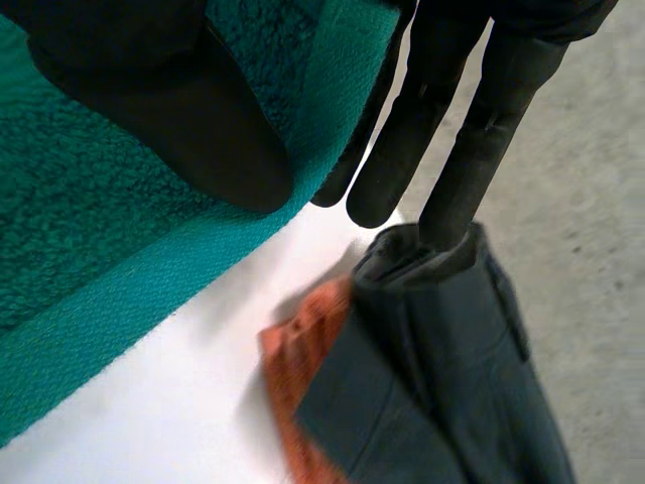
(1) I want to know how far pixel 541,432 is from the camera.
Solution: 17.6 centimeters
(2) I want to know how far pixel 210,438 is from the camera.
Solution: 18.6 centimeters
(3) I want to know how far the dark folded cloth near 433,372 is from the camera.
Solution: 17.2 centimeters
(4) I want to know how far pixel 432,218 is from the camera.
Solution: 13.5 centimeters
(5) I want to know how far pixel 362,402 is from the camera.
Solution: 17.1 centimeters
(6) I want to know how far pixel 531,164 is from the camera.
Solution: 52.2 centimeters
